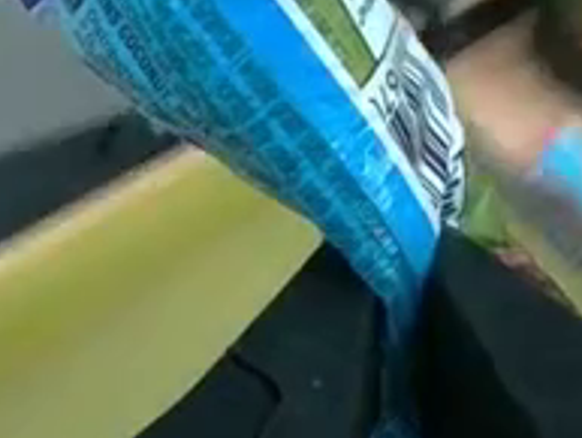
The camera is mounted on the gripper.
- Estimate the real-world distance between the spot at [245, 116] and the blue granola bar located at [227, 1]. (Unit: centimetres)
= 1.1
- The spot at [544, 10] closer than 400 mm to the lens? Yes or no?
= No.
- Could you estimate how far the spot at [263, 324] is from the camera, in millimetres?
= 79
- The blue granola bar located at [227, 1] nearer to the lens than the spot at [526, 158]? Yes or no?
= Yes.
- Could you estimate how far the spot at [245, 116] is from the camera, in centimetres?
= 8.7
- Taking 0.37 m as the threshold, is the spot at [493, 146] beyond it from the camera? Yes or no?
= Yes.
